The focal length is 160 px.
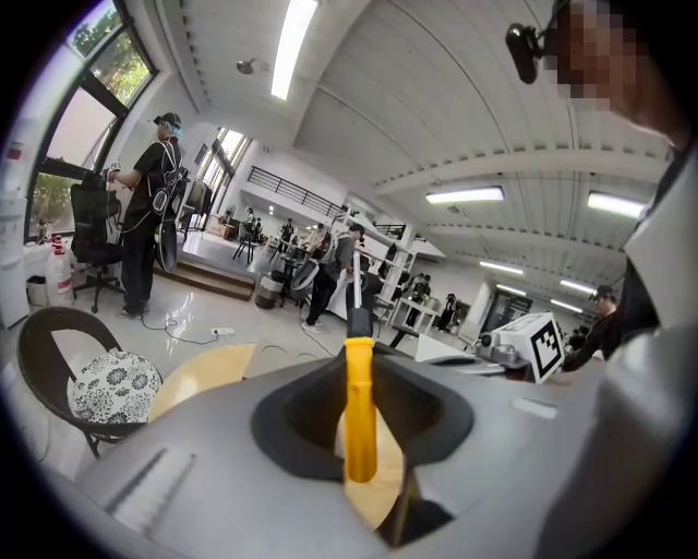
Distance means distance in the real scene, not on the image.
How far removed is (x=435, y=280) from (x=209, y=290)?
6.69m

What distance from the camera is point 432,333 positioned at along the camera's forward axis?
15.368ft

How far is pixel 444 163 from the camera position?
1.87 m

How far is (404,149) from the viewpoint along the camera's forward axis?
6.398ft

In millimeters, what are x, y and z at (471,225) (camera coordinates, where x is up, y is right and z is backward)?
(1161, 2667, -3099)

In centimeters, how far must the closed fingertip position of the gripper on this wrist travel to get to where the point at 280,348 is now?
47.6

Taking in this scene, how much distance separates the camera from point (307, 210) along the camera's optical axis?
750.3 centimetres

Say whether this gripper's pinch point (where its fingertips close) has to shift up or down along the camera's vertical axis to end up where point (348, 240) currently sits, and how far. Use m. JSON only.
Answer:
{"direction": "up", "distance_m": 0.448}

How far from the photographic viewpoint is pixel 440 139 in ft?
4.98

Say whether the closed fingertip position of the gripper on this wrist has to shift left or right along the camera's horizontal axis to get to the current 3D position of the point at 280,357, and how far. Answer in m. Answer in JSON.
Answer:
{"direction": "left", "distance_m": 0.220}

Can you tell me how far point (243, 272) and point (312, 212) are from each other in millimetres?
5817

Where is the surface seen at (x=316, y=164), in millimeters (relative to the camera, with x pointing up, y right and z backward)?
(2205, -675, -2800)

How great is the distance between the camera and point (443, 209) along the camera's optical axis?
3065 millimetres

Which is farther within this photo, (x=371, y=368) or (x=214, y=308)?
(x=214, y=308)

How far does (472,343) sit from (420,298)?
1.76 metres

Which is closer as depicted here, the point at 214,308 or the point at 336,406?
the point at 336,406

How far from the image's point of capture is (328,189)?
7.60 meters

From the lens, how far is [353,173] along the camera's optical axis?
311.2 cm

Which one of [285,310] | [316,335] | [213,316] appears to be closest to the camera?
[213,316]

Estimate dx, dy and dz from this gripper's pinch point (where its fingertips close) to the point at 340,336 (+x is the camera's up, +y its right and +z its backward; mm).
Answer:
(-859, -173, -2336)

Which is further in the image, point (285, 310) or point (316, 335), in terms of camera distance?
point (285, 310)

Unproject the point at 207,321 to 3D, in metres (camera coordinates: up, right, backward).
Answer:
(-0.471, -1.538, -1.402)

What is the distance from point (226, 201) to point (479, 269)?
1001.6 cm

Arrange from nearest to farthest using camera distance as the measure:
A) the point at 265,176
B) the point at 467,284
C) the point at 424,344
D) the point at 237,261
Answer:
the point at 424,344, the point at 237,261, the point at 467,284, the point at 265,176

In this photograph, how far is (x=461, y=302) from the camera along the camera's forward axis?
17.758 feet

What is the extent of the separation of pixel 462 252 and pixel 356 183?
4228 mm

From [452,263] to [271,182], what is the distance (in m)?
8.50
